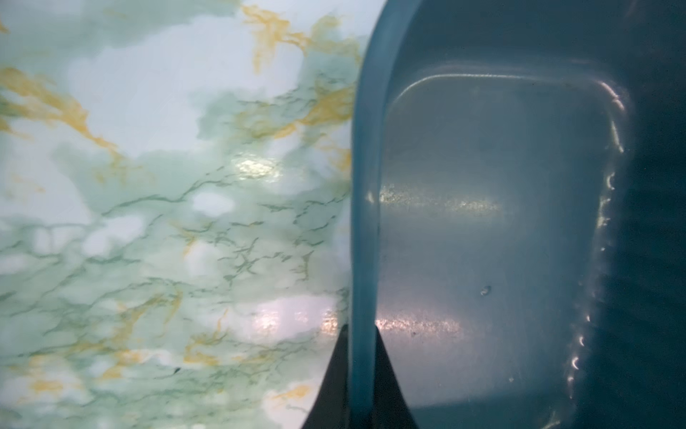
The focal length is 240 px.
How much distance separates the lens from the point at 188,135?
0.343ft

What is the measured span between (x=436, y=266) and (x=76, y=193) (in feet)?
0.551

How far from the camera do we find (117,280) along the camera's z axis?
0.113m

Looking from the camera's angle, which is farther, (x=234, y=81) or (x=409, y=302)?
(x=409, y=302)

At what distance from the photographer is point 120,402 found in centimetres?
12.5

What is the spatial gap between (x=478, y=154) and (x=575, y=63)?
0.057 m

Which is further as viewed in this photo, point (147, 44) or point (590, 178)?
point (590, 178)

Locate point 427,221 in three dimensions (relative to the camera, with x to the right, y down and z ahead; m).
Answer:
(0.035, 0.010, 0.121)

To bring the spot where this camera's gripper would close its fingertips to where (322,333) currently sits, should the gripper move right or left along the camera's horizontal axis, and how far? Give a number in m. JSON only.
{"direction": "left", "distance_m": 0.018}

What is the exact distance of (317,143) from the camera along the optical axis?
0.112 meters

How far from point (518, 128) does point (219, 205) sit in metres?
0.146

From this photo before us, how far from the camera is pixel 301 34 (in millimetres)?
103

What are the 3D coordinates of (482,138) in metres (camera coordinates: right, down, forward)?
(0.059, -0.027, 0.114)

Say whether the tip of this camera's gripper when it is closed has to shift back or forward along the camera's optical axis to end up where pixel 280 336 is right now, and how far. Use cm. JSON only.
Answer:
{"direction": "forward", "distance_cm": 3.5}

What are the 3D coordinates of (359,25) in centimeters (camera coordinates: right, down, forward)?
(0.1, -7.1, 10.5)

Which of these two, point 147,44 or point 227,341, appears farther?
point 227,341

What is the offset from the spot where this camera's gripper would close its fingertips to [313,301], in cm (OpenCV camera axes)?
(-2.2, 0.0, 3.3)

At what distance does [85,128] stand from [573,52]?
0.696 feet

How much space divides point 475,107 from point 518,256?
0.077 metres

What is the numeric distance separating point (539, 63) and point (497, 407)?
7.15 inches

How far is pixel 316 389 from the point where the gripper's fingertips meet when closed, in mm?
71

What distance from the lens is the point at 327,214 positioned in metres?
0.119

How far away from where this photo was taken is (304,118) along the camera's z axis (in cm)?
10.9

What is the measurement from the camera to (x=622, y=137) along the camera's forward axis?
0.119 metres

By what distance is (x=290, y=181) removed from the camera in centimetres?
11.4
